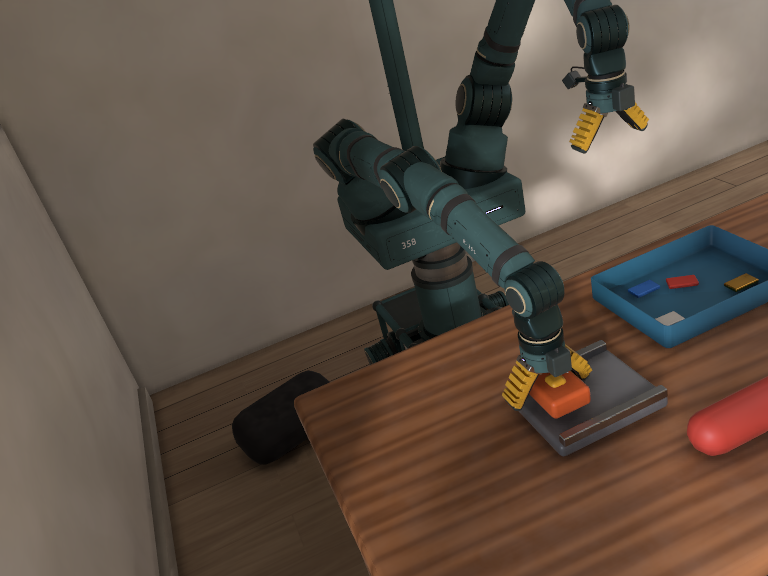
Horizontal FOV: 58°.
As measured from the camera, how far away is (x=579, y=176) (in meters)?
3.216

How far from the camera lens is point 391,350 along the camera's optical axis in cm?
203.0

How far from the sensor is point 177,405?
276.6 centimetres

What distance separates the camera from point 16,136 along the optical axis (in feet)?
7.572

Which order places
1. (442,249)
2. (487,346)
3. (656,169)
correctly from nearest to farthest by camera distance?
(487,346)
(442,249)
(656,169)

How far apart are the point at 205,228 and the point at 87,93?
2.048 feet

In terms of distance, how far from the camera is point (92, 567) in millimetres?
1443

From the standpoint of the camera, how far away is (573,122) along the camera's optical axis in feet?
10.114

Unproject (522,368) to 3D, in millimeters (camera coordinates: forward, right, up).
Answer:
(1088, 217, -126)

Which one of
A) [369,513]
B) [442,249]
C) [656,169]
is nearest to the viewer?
[369,513]

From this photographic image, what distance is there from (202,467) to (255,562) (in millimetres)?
509

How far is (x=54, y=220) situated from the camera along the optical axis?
245.9 centimetres

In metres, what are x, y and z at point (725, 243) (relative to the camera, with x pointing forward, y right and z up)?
(1.411, 0.694, 0.090)

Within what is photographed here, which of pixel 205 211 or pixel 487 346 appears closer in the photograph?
pixel 487 346

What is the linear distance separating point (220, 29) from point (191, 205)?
64.1cm

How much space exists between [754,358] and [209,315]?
2135 millimetres

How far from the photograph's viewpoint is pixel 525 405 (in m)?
1.140

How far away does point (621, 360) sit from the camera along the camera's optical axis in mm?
1217

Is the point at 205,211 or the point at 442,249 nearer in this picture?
the point at 442,249

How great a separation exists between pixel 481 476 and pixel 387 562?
0.645 ft

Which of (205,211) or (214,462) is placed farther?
(205,211)

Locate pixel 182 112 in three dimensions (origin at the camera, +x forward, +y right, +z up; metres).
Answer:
(2.467, -0.715, 0.623)

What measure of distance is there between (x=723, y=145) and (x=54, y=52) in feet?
9.881
